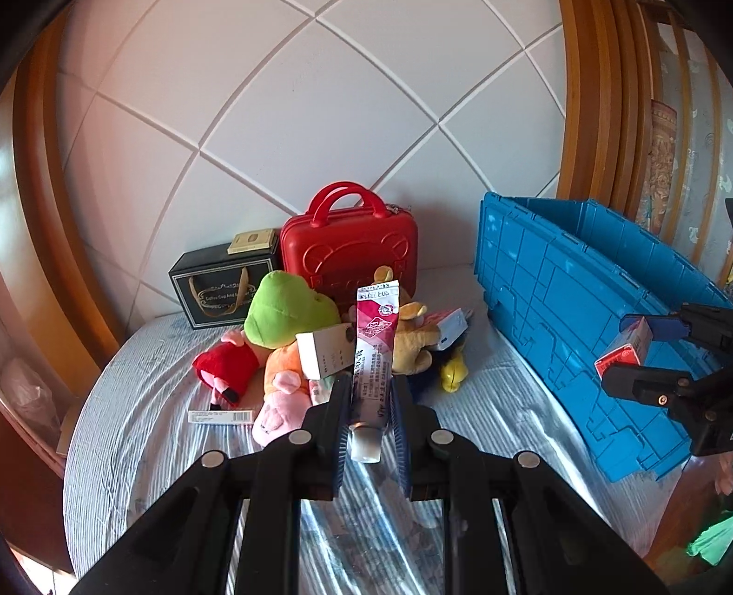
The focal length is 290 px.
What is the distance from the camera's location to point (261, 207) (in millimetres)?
655

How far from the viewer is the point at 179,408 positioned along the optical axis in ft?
1.521

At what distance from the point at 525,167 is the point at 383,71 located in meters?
0.520

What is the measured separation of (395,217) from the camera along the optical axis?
0.588m

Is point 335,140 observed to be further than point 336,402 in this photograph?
Yes

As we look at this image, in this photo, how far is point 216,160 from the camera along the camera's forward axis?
55.7 centimetres

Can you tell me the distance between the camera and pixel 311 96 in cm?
53.0

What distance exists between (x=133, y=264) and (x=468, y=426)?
0.929 meters

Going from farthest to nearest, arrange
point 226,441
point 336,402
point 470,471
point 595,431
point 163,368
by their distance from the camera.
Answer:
point 163,368 → point 226,441 → point 595,431 → point 336,402 → point 470,471

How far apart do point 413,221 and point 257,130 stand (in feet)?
1.382

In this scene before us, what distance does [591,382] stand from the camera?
1.007 ft

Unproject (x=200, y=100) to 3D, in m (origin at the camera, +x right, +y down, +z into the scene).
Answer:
(-0.382, -0.463, 0.460)

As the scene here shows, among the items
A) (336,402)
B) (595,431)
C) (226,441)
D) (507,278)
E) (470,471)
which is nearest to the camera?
(470,471)

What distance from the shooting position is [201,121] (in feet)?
1.613

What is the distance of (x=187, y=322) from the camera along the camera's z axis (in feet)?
2.271

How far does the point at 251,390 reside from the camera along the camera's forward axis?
506 millimetres

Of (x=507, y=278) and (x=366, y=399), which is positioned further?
(x=507, y=278)

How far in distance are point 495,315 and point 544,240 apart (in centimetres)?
25.9

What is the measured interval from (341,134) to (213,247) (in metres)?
0.416

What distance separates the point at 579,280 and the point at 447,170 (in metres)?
0.506

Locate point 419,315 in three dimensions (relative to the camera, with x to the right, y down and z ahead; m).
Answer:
(0.083, 0.028, 0.446)

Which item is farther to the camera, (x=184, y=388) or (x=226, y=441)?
(x=184, y=388)

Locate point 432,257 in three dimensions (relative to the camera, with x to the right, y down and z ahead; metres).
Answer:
(0.198, -0.124, 0.848)
